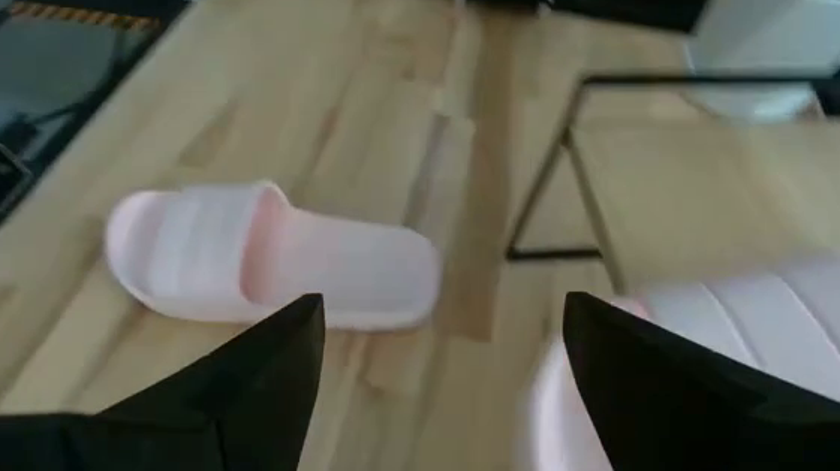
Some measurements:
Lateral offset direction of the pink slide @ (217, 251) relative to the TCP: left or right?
Easy: left.
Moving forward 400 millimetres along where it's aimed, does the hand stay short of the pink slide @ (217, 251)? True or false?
false
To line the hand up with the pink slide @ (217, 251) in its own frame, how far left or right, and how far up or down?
Move 134 millimetres to the left and 70 millimetres down.
